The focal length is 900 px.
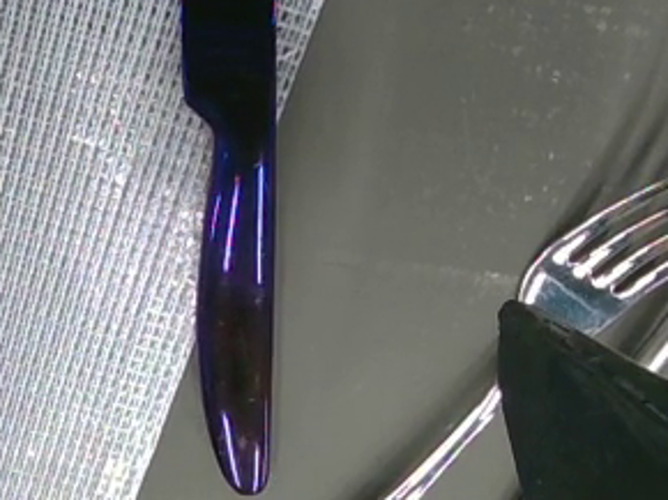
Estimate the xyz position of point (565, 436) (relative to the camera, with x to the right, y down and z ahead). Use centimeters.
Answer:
(3.0, 2.4, 12.3)

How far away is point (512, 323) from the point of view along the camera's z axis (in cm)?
14.8

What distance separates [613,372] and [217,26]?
0.100m

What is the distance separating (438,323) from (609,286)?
40 mm

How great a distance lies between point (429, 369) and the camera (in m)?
0.222

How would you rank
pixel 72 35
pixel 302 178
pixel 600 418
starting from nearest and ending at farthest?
pixel 600 418
pixel 72 35
pixel 302 178

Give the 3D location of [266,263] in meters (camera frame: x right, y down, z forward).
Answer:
(-0.015, 0.003, 0.200)

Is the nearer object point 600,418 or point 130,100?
point 600,418

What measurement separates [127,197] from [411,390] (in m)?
0.084

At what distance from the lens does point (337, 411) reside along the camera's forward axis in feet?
0.736

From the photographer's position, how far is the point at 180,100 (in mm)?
184

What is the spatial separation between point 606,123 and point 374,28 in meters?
0.055

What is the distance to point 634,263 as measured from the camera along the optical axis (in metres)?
0.213

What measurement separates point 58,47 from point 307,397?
0.102 metres

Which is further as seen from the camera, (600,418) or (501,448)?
(501,448)

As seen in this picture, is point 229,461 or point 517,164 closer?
point 517,164

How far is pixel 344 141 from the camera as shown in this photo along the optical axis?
0.193 metres

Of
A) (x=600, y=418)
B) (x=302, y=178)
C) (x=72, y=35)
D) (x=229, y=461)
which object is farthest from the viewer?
(x=229, y=461)

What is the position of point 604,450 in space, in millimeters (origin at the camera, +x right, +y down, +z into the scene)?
(31, 23, 110)

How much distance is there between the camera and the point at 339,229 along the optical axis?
20.2 cm

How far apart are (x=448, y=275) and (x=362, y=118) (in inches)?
1.71

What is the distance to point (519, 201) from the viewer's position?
0.671ft

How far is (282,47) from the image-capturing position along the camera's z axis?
0.182 m
